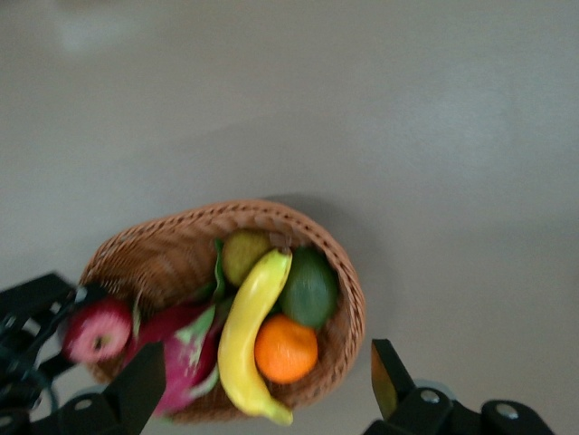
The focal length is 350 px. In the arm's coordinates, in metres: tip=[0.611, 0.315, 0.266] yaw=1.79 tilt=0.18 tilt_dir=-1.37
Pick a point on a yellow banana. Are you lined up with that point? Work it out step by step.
Yellow banana: at (244, 385)
Where the gripper would land: (315, 253)
Error right in the image ≈ -0.071 m
Error up in the image ≈ -0.134 m
Image right, in the arm's axes = (cos(yaw), sin(yaw)) = (cos(1.79), sin(1.79)) = (-0.217, 0.976)
Image up, in the arm's axes = (-sin(yaw), cos(yaw)) = (-0.976, -0.217)
Move = error right × image right + error up × image up = -0.071 × (-0.217, 0.976) + (-0.134) × (-0.976, -0.217) = (0.146, -0.040) m
New position = tip + move = (0.611, 0.315) + (0.146, -0.040) = (0.757, 0.275) m
Distance to move = √(0.146² + (-0.040)²) = 0.151 m
Lined up (within 0.02 m)? 0.151 ≥ 0.02, so no
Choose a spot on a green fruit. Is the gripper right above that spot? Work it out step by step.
Green fruit: at (308, 298)
Where the gripper would land: (315, 253)
Error right in the image ≈ -0.004 m
Error up in the image ≈ -0.043 m
Image right, in the arm's axes = (cos(yaw), sin(yaw)) = (cos(1.79), sin(1.79)) = (-0.217, 0.976)
Image up, in the arm's axes = (-sin(yaw), cos(yaw)) = (-0.976, -0.217)
Move = error right × image right + error up × image up = -0.004 × (-0.217, 0.976) + (-0.043) × (-0.976, -0.217) = (0.043, 0.005) m
New position = tip + move = (0.611, 0.315) + (0.043, 0.005) = (0.654, 0.320) m
Distance to move = √(0.043² + 0.005²) = 0.043 m
Lined up (within 0.02 m)? 0.043 ≥ 0.02, so no
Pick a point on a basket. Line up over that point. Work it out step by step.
Basket: at (159, 258)
Where the gripper would land: (315, 253)
Error right in the image ≈ -0.202 m
Error up in the image ≈ -0.020 m
Image right, in the arm's axes = (cos(yaw), sin(yaw)) = (cos(1.79), sin(1.79)) = (-0.217, 0.976)
Image up, in the arm's axes = (-sin(yaw), cos(yaw)) = (-0.976, -0.217)
Move = error right × image right + error up × image up = -0.202 × (-0.217, 0.976) + (-0.020) × (-0.976, -0.217) = (0.063, -0.193) m
New position = tip + move = (0.611, 0.315) + (0.063, -0.193) = (0.674, 0.122) m
Distance to move = √(0.063² + (-0.193)²) = 0.203 m
Lined up already (within 0.02 m)? 0.203 ≥ 0.02, so no
